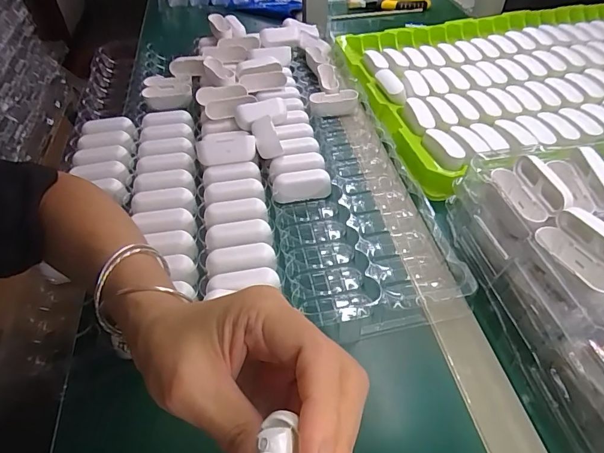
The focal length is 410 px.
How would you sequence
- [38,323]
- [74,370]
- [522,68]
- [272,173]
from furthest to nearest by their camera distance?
1. [522,68]
2. [272,173]
3. [38,323]
4. [74,370]

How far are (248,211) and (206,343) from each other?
239 mm

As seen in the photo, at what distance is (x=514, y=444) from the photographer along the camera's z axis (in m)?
0.291

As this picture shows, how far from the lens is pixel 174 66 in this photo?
0.597m

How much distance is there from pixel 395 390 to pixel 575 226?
188 millimetres

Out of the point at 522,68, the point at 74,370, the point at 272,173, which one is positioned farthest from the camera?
the point at 522,68

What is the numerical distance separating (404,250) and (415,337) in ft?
0.290

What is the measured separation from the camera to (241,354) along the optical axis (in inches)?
7.23

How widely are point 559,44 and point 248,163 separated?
521mm

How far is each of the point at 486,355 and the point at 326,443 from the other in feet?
0.813

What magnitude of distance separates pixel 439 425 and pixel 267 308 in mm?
209

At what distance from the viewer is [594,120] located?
507mm

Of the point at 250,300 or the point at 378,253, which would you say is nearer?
the point at 250,300

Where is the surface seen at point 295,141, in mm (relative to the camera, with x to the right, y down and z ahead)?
(-8, -101, 489)

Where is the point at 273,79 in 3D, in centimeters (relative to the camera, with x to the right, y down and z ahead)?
(-3.9, -20.0, 56.4)

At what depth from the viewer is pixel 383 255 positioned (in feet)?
1.307

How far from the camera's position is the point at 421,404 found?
0.322 meters

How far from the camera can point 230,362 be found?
0.183 m

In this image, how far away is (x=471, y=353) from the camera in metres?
0.338

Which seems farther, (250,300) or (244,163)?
(244,163)

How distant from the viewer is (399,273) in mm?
385

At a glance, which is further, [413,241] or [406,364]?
[413,241]

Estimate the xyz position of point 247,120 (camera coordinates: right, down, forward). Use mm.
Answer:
(-67, -130, 505)
